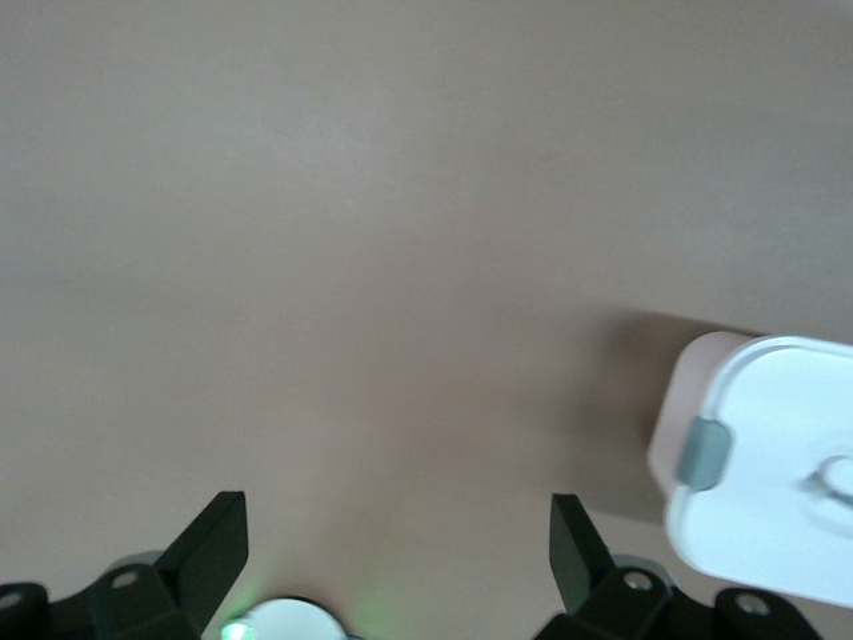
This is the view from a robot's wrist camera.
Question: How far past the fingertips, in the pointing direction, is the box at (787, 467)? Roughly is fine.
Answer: 29 cm

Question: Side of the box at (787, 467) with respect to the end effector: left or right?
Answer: right

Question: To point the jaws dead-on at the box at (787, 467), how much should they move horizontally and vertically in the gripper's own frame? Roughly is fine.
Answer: right: 33 cm, down: 9 cm

